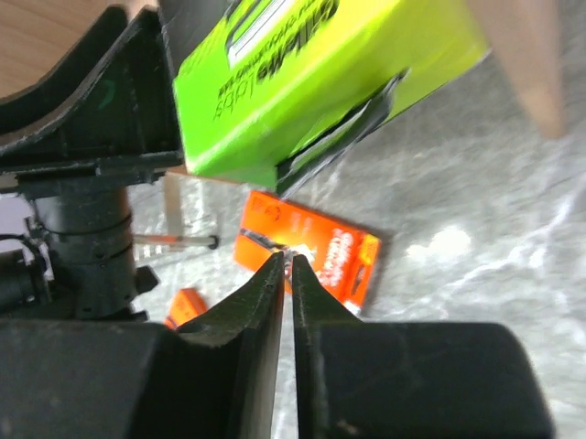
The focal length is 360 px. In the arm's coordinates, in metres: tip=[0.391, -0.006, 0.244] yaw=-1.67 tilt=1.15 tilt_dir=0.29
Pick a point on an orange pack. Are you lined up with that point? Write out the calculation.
Orange pack: pixel (341, 251)
Going straight down, the gripper lands at: (464, 264)
Error right in the picture ~ -0.116 m
Error up in the picture ~ 0.014 m
Picture right, in the arm's axes = (cos(yaw), sin(yaw)) = (cos(-1.67), sin(-1.67)) = (-0.099, -0.995)
Picture up, in the arm's axes = (-sin(yaw), cos(yaw)) = (0.995, -0.099)
Move = error right * picture right + error up * picture up = -0.116 * (-0.099, -0.995) + 0.014 * (0.995, -0.099) = (0.025, 0.114) m
New position = tip + move = (0.391, -0.006) + (0.025, 0.114) = (0.416, 0.108) m
Length of the move = sqrt(0.025**2 + 0.114**2) = 0.117 m
Lined up (within 0.02 m)? 0.117 >= 0.02, so no
